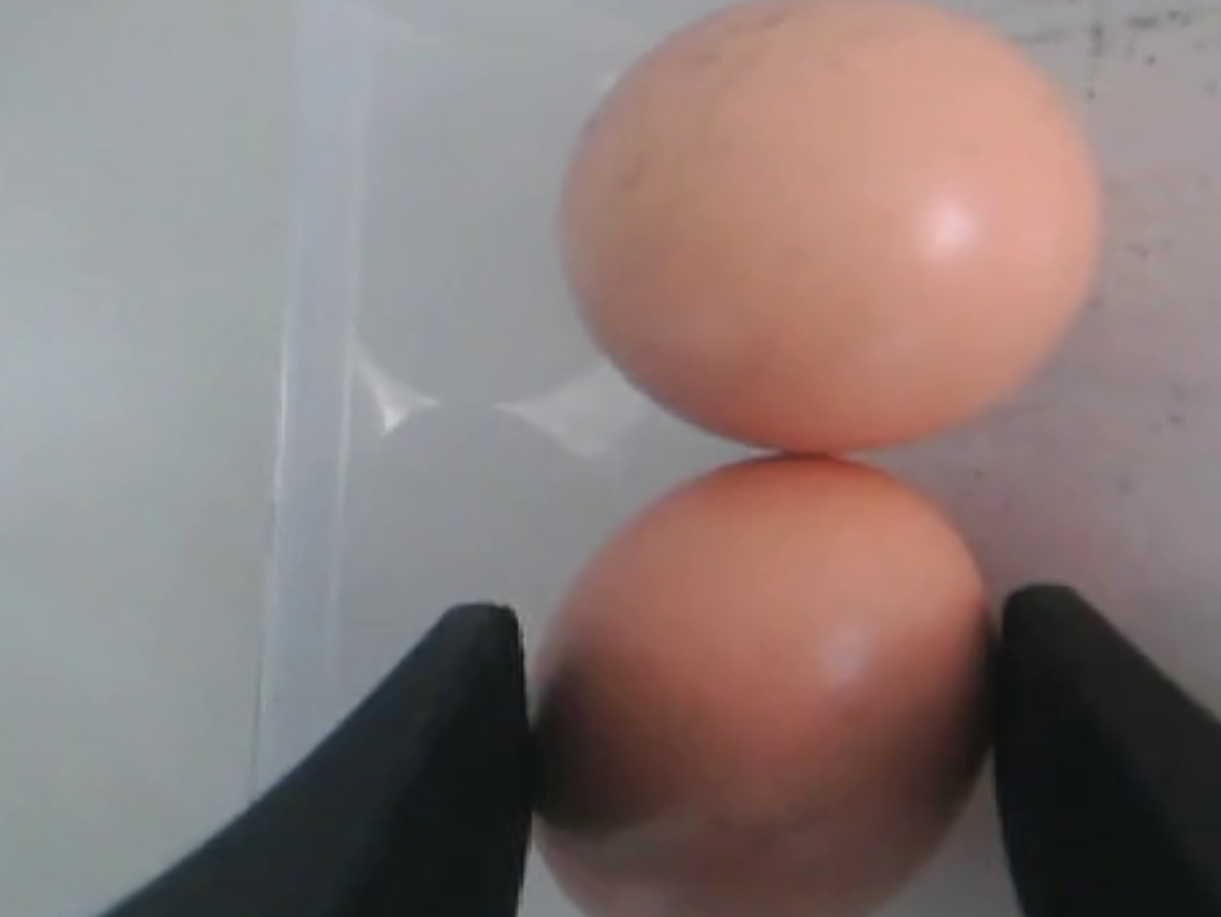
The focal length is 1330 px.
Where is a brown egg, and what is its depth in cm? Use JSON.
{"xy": [761, 668], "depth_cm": 10.0}
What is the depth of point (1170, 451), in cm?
12.3
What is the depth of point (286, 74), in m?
0.28
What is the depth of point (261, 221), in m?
0.29
